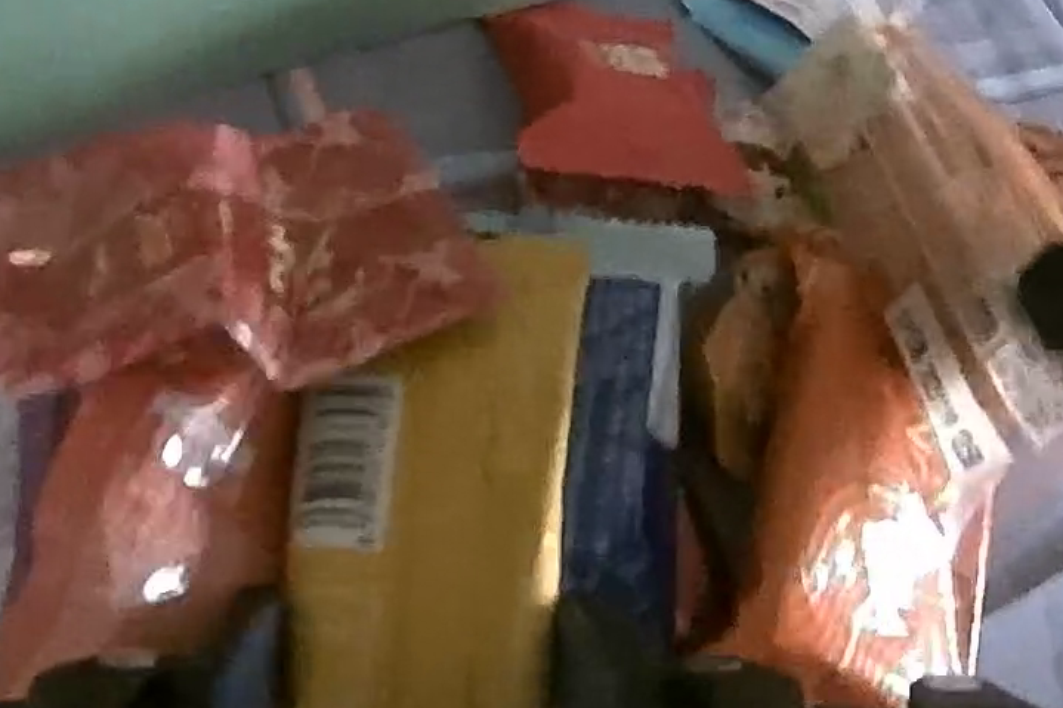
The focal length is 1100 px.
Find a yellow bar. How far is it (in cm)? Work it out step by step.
Pixel: (419, 568)
Endpoints: (286, 568), (558, 587)
Size in pixels = √((558 - 286)² + (587 - 568)²) = 273 px
True size ≈ 3.6 cm
Depth = focal length · true size / size in pixels = 1100 · 3.6 / 273 = 14.5 cm
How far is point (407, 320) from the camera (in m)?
0.154
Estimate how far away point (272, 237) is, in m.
0.160
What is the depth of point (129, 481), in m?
0.142
